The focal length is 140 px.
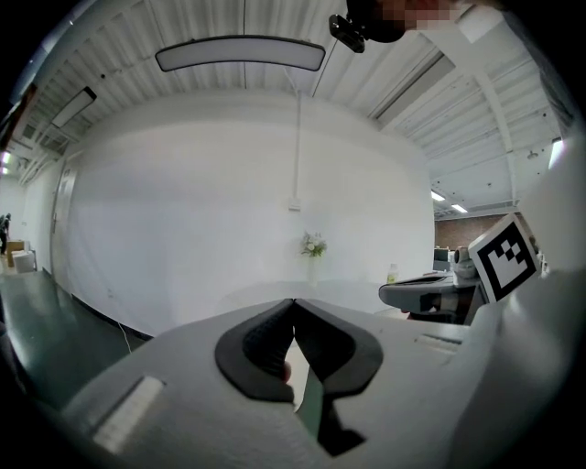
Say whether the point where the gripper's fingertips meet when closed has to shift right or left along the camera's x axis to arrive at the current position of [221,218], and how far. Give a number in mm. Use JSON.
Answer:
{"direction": "left", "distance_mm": 522}

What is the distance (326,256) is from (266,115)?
1.317 meters

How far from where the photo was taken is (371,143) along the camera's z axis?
3.898 feet

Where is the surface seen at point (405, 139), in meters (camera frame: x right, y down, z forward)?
(1.452, -1.231, 1.322)

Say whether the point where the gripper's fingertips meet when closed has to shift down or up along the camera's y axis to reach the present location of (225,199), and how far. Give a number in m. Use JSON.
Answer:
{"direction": "up", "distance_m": 0.296}

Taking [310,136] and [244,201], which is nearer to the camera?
[244,201]

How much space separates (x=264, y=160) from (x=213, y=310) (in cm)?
118.9

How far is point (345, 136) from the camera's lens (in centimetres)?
113.2

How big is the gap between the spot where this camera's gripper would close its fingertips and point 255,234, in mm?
880

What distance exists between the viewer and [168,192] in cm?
82.8

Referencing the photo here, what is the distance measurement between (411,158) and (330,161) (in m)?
1.240

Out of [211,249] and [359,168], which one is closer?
[211,249]

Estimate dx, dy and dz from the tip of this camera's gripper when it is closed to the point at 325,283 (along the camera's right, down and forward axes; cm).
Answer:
(22.9, 33.1, 90.1)

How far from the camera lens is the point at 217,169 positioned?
909 mm

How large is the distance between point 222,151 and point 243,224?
2.013ft

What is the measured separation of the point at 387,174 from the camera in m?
1.196

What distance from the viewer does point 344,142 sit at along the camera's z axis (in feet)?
3.683

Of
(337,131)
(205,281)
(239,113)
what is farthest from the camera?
(337,131)

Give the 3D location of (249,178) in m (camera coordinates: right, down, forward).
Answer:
(-0.330, -0.405, 0.952)

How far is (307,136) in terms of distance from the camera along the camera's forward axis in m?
1.055

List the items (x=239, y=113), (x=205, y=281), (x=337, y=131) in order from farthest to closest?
(x=337, y=131)
(x=239, y=113)
(x=205, y=281)

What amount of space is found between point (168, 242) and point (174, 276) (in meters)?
0.256

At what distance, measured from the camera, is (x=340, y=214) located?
3.497ft

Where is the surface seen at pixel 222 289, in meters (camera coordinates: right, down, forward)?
(-0.506, 0.395, 0.880)

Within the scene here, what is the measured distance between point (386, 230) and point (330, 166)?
0.774m

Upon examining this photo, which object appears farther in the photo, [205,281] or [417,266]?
[417,266]

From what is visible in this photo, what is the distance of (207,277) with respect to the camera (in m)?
0.864
